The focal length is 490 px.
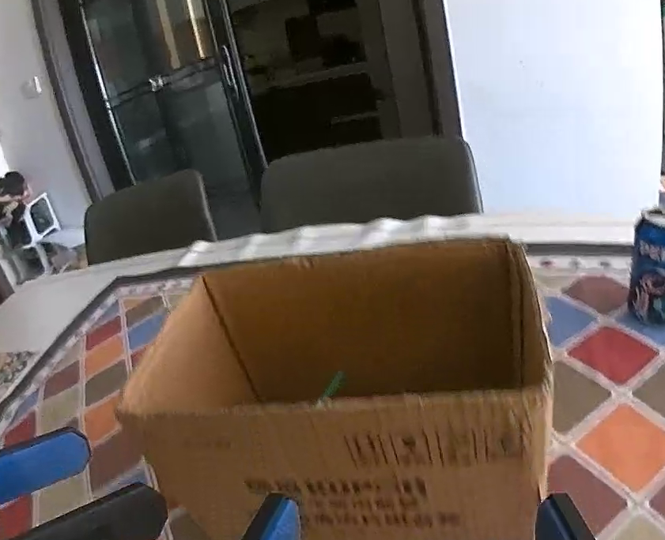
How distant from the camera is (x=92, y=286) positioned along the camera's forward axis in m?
0.90

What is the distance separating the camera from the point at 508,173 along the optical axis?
1.38m

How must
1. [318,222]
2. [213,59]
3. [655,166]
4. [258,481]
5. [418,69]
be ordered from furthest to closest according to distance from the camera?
1. [213,59]
2. [418,69]
3. [655,166]
4. [318,222]
5. [258,481]

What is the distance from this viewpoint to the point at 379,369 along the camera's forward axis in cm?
37.4

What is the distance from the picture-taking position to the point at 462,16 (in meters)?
1.19

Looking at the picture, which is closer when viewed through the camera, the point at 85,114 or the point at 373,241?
the point at 373,241

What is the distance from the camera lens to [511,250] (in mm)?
297

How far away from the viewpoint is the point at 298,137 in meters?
3.56

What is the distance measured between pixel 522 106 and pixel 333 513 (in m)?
1.30

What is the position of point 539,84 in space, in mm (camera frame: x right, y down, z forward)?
(549, -550, 1224)

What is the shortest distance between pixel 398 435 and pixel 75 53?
2.16 meters

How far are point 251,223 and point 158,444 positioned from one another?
1.70m

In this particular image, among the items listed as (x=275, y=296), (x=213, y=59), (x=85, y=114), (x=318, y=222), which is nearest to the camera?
(x=275, y=296)

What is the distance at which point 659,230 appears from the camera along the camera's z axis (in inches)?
14.18

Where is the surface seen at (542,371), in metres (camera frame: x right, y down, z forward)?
(0.094, 0.044, 0.201)

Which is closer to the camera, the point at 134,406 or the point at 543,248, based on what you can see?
the point at 134,406

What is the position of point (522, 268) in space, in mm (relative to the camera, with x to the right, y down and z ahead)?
(111, -3, 273)

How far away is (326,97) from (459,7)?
2.26 m

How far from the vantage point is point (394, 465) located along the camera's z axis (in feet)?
0.71

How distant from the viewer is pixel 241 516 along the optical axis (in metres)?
0.28

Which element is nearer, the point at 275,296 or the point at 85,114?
the point at 275,296

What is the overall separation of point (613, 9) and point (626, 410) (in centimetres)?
122.0

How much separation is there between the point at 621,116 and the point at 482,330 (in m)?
1.21
